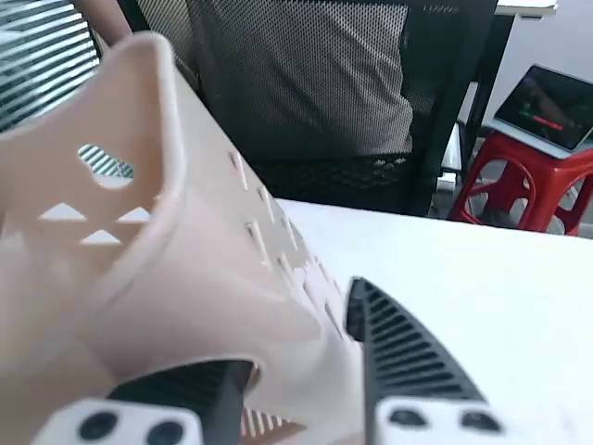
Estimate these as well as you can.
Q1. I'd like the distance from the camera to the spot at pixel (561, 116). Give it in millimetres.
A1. I'd estimate 1114mm.

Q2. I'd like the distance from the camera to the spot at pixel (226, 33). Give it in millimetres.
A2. I'd estimate 518mm.

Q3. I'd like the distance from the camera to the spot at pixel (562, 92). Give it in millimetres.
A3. I'd estimate 1106mm.

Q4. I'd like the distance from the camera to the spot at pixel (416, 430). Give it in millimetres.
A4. I'd estimate 74mm.

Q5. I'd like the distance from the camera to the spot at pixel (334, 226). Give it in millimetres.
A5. I'd estimate 415mm.

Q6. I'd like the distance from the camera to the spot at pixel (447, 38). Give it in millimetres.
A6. I'd estimate 487mm.

